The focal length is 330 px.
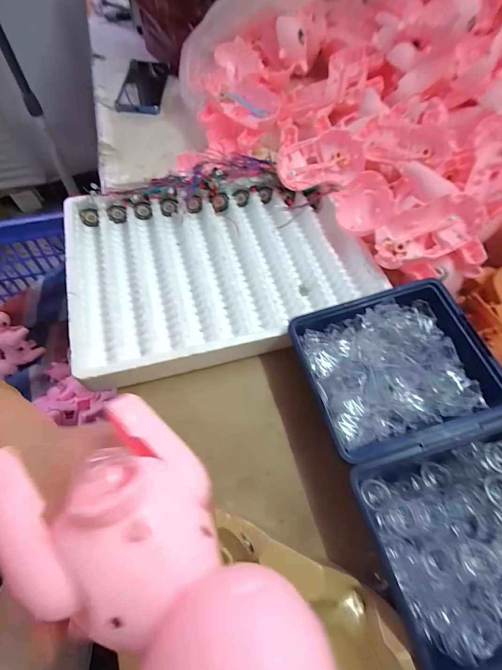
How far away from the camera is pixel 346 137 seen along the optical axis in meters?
0.43

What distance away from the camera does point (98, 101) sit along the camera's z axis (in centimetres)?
60.7

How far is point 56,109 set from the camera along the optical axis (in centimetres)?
101.4

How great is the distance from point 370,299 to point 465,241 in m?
0.15

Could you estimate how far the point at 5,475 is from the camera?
0.411 ft

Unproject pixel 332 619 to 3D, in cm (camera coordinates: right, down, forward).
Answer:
(6.0, 20.9, 23.9)

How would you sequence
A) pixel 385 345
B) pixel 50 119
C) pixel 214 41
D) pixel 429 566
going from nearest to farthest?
1. pixel 429 566
2. pixel 385 345
3. pixel 214 41
4. pixel 50 119

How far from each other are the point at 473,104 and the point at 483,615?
65.2 centimetres

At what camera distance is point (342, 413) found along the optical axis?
0.29 meters

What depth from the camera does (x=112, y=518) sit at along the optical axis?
0.378 ft

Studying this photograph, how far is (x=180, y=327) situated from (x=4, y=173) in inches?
59.20

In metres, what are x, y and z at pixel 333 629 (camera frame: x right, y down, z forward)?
(0.060, 0.213, 0.236)

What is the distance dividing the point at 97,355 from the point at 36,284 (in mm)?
859

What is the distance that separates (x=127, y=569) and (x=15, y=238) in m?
1.01

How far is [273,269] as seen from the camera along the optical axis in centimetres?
40.7

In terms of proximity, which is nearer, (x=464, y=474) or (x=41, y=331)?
(x=464, y=474)

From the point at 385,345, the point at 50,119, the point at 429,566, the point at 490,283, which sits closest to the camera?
the point at 429,566

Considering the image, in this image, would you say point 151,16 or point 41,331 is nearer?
point 151,16

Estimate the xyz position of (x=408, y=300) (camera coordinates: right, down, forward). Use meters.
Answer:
(0.163, -0.036, 0.337)

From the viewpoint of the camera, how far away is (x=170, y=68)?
2.146ft

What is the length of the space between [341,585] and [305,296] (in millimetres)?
280

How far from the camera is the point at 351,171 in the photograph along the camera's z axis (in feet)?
1.48

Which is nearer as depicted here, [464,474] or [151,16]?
[464,474]
